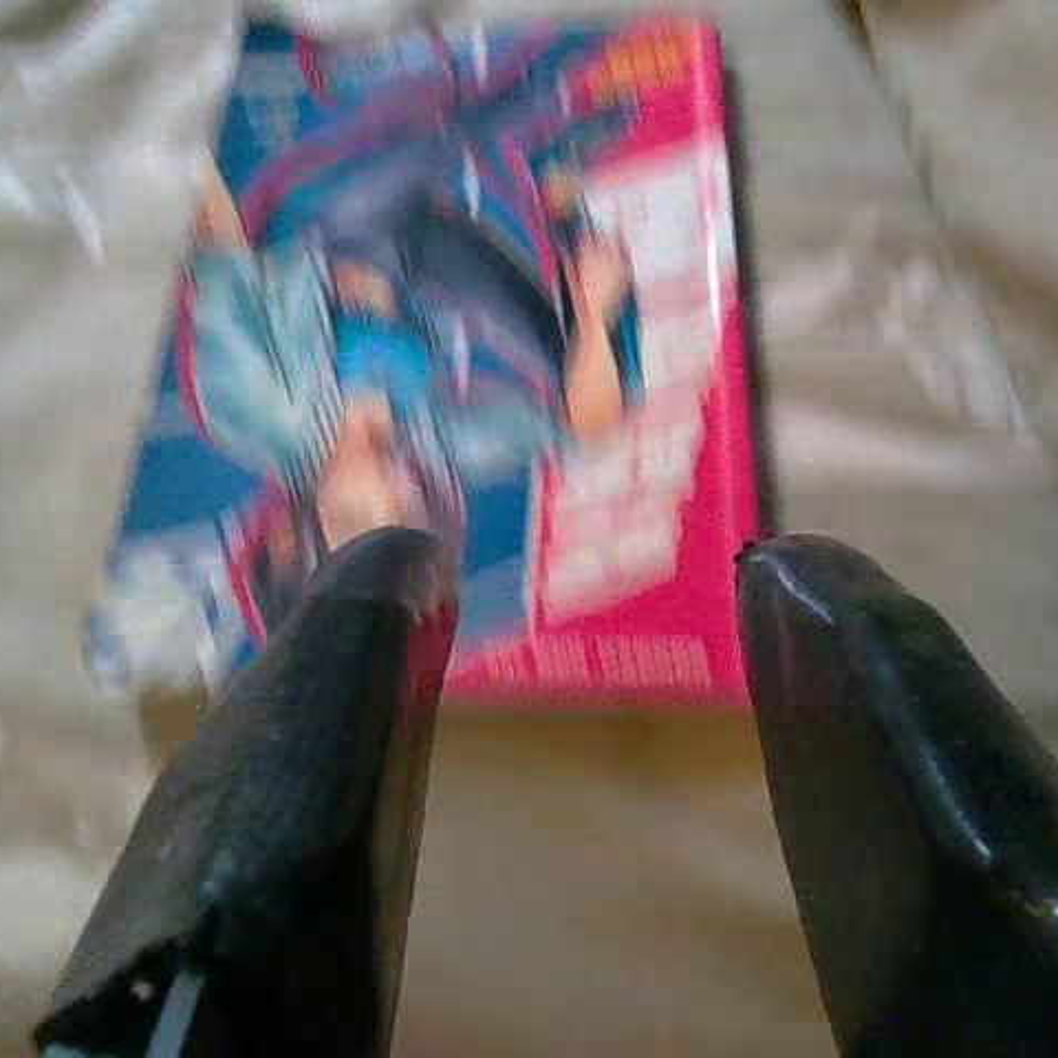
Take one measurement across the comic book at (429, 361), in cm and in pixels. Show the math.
Actual size ~ 14.7 cm
Endpoints: (162, 361), (743, 361)
Apparent size = 743 - 162 = 581 px
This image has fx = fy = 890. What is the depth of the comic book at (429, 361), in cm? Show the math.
Distance = focal length * actual size / apparent size = 890 * 14.7 / 581 = 22.5 cm
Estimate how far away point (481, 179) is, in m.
0.24
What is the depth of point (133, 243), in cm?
28.2
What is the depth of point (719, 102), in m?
0.24
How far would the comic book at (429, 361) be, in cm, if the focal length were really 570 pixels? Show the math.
Distance = focal length * actual size / apparent size = 570 * 14.7 / 581 = 14.4 cm
